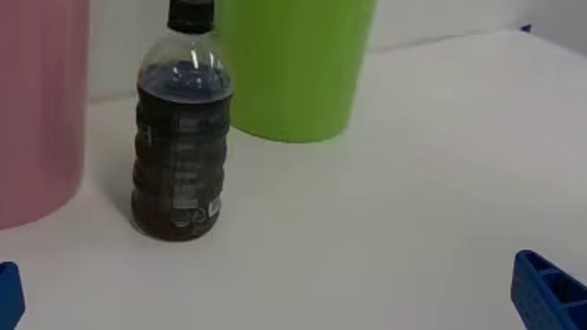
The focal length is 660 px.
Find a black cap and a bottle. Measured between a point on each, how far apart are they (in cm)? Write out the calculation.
Black cap: pixel (193, 12), depth ≈ 43.2 cm
Bottle: pixel (183, 94), depth ≈ 44.0 cm
Difference in the image plane ≈ 5.4 cm
Depth difference = 44.0 − 43.2 = 0.8 cm
Straight-line distance = √(difference in the image plane² + depth difference²) = √(5.4² + 0.8²) = 5.5 cm
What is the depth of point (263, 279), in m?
0.463
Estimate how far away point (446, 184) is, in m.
0.613
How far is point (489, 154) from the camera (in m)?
0.677
